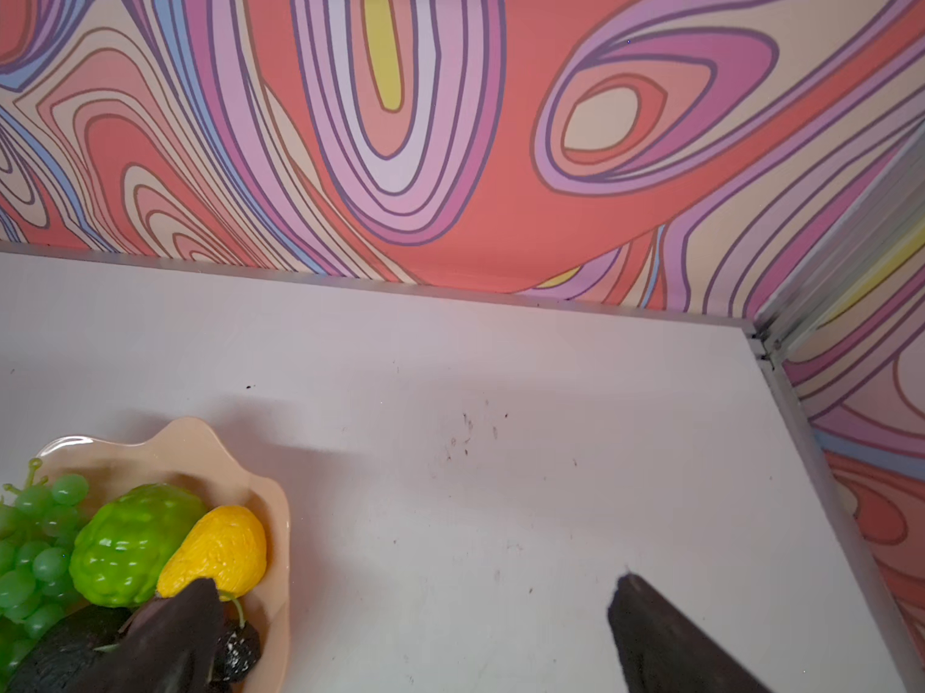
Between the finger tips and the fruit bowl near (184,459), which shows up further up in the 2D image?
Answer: the fruit bowl near (184,459)
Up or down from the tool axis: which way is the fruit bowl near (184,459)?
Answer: down
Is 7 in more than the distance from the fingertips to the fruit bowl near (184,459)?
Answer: no
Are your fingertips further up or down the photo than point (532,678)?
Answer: up
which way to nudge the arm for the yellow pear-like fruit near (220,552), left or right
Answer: left
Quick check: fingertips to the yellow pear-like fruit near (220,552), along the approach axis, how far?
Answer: 11.1 cm
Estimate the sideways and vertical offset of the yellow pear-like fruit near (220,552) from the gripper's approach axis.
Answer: left: 11.5 cm, down: 11.7 cm
